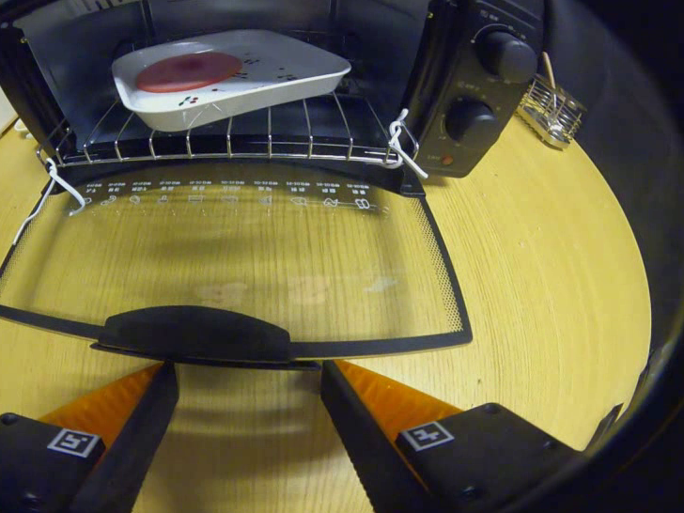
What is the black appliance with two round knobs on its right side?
It is a toaster oven.
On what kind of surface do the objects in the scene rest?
A light wooden surface
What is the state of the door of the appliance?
Open
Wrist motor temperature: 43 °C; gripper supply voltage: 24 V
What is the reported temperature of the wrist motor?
43 °C
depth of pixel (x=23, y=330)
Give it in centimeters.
11.5 centimeters
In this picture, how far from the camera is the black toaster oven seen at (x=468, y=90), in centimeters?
15.3 centimeters
